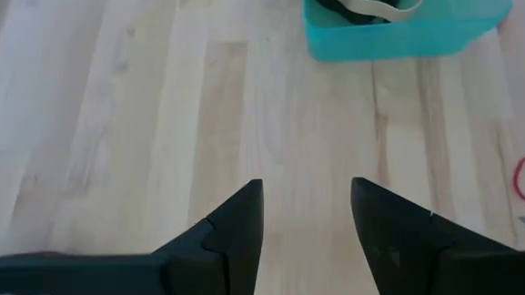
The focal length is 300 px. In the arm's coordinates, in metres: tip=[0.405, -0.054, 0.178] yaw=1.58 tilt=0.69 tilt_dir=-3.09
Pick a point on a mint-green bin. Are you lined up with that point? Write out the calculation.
Mint-green bin: at (467, 5)
Spot straight below the gripper: (296, 219)
Gap right in the image ≈ 0.189 m
Gap up in the image ≈ 0.221 m
Image right, in the arm's axes = (cos(yaw), sin(yaw)) = (cos(1.58), sin(1.58)) = (-0.009, 1.000)
Image up, in the arm's axes = (-sin(yaw), cos(yaw)) = (-1.000, -0.009)
Move = gap right · image right + gap up · image up = 0.189 · (-0.009, 1.000) + 0.221 · (-1.000, -0.009) = (-0.223, 0.187) m
Target = tip + move = (0.405, -0.054) + (-0.223, 0.187) = (0.182, 0.133) m
Distance to move = √((-0.223)² + 0.187²) = 0.291 m
Lined up (within 0.02 m)? 0.291 ≥ 0.02, so no
